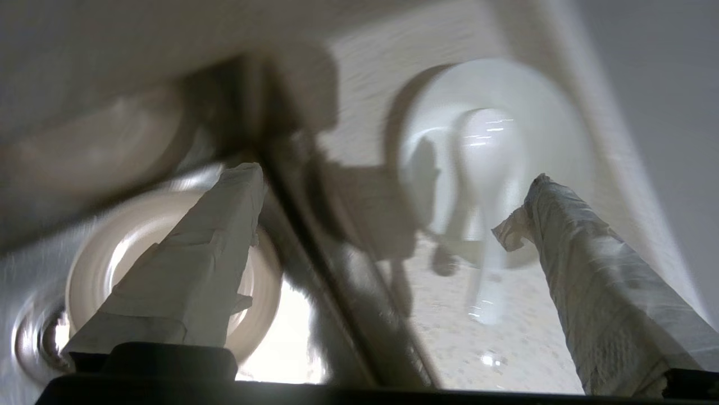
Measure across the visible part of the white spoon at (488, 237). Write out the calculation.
True size ≈ 14.7 cm
Opposite edges: (488, 108), (488, 324)
Apparent size = 324 - 108 = 216 px
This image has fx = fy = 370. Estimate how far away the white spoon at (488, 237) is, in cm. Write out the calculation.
Depth = focal length × true size / apparent size = 370 × 14.7 / 216 = 25.2 cm
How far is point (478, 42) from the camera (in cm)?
25.7
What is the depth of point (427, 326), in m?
0.239
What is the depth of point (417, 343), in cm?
23.8
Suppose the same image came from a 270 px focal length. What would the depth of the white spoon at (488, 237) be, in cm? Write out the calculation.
Depth = focal length × true size / apparent size = 270 × 14.7 / 216 = 18.4 cm
